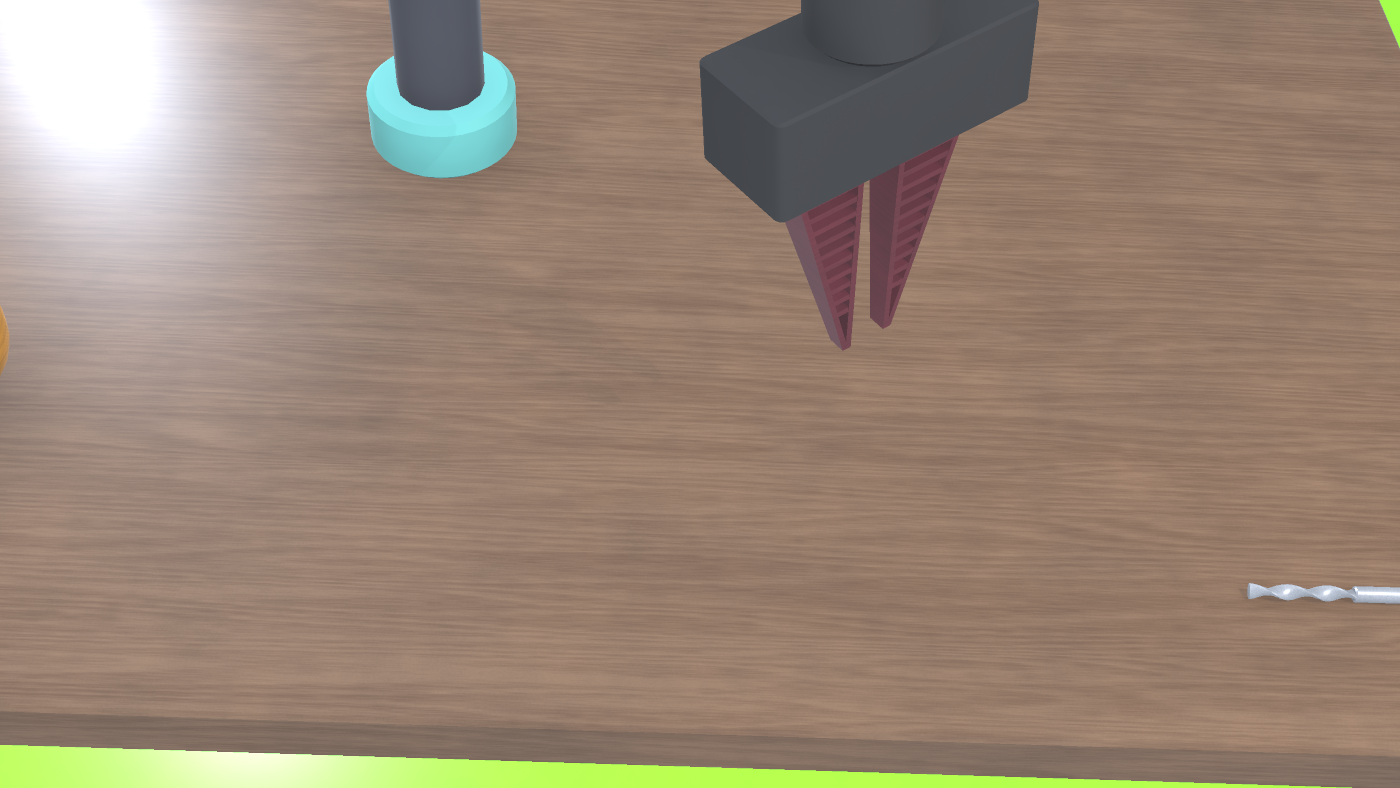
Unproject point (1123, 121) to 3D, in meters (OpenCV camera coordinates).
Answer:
(0.236, -0.152, 0.962)

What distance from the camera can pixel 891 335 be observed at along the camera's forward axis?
0.843m

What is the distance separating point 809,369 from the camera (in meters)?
0.825

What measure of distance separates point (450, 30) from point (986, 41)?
335 mm

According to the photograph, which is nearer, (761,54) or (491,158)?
(761,54)

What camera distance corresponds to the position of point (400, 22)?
2.797ft

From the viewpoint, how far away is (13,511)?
2.450 feet

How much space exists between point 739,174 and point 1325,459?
0.353 meters

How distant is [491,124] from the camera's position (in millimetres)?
888

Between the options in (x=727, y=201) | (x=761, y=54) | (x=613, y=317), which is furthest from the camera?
(x=727, y=201)

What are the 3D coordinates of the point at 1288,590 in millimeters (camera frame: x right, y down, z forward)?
(253, 85, 745)

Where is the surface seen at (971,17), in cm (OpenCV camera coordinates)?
(9.6, -13.2, 60.8)

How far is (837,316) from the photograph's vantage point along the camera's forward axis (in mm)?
690

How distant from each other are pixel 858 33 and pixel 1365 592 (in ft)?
1.156

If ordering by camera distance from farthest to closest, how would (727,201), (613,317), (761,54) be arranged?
(727,201) → (613,317) → (761,54)

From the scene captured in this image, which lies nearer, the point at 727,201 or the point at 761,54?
the point at 761,54

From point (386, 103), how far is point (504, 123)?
61 mm

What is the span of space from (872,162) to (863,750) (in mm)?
243

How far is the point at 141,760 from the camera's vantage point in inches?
53.40

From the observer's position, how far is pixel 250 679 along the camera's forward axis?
27.42 inches

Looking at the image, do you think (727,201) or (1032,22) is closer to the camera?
(1032,22)

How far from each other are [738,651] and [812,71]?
0.252 metres

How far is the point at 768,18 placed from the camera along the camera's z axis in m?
1.011
